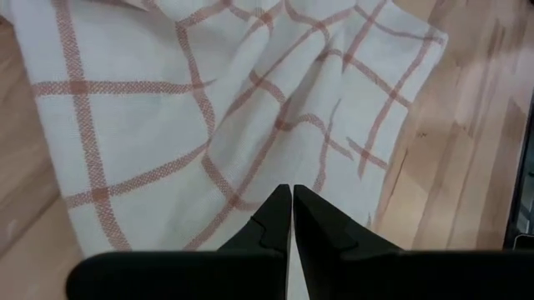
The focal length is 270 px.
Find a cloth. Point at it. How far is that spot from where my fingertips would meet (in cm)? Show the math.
Where the fingertips would meet: at (294, 200), depth ~ 11.0 cm
Cloth: at (214, 99), depth ~ 18.5 cm
Ahead = object depth - fingertip depth = 18.5 - 11.0 = 7.5 cm
Right of the fingertips ~ -4.8 cm
Down from the fingertips ~ -5.6 cm
Straight-line distance = sqrt(ahead**2 + right**2 + down**2) = sqrt(7.5**2 + (-4.8)**2 + (-5.6)**2) = 10.5 cm
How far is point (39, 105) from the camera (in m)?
0.14
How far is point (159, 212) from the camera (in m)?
0.17
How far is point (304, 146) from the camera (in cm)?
21.0
